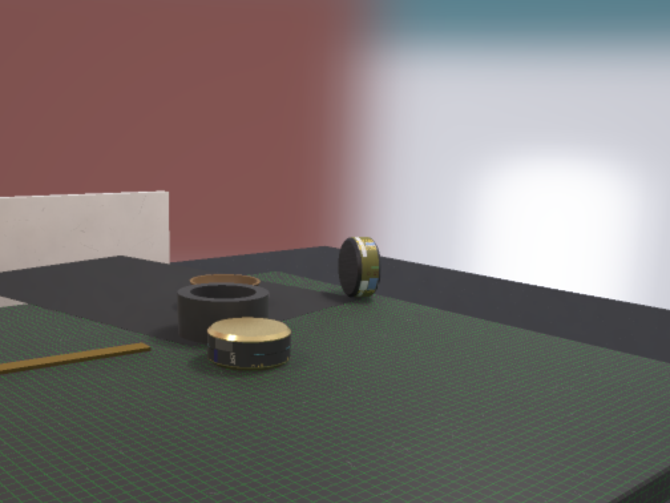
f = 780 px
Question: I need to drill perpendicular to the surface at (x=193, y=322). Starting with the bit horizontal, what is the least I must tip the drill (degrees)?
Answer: 0 deg

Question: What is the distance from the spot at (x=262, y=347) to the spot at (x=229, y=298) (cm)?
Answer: 12 cm

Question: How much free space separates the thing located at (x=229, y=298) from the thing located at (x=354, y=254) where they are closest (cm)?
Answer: 19 cm

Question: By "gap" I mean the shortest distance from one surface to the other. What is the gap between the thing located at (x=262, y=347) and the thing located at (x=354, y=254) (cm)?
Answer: 27 cm

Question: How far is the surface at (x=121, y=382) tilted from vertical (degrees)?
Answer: 90 deg

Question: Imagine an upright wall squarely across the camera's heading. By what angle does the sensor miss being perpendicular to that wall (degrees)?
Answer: 81 deg

